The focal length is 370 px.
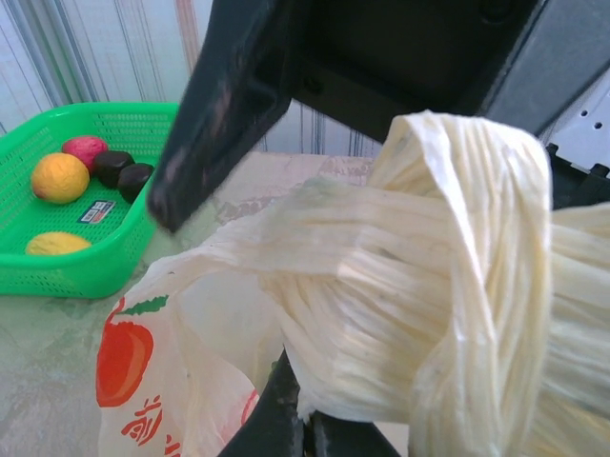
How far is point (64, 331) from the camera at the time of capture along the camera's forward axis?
0.391 meters

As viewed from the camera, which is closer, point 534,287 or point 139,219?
point 534,287

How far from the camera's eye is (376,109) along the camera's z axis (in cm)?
12.1

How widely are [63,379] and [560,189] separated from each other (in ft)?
1.682

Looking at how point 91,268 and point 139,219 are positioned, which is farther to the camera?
point 139,219

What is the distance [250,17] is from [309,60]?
42 millimetres

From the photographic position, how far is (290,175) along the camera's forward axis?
2.046 feet

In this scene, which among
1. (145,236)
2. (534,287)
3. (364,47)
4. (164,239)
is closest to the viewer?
(534,287)

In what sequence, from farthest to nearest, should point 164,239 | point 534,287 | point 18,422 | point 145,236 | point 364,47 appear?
point 164,239
point 145,236
point 18,422
point 364,47
point 534,287

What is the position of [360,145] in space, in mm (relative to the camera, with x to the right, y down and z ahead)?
(115, -157, 720)

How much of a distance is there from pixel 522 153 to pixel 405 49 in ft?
0.167

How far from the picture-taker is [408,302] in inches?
2.78

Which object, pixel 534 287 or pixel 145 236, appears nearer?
pixel 534 287

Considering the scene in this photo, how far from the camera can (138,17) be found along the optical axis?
0.625m

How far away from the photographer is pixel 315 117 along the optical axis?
27.44 inches

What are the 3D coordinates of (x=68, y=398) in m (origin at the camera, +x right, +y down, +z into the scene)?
(-0.213, 0.158, 0.336)

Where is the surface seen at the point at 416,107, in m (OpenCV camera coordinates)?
(0.036, -0.037, 0.115)

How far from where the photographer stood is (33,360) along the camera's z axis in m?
0.365

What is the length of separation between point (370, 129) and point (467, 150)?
6.0 centimetres

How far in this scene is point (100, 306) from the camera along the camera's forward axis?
41.7 cm

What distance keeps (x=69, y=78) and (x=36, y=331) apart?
1.688ft

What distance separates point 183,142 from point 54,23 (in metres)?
0.771

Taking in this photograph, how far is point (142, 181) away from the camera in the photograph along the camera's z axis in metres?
0.522
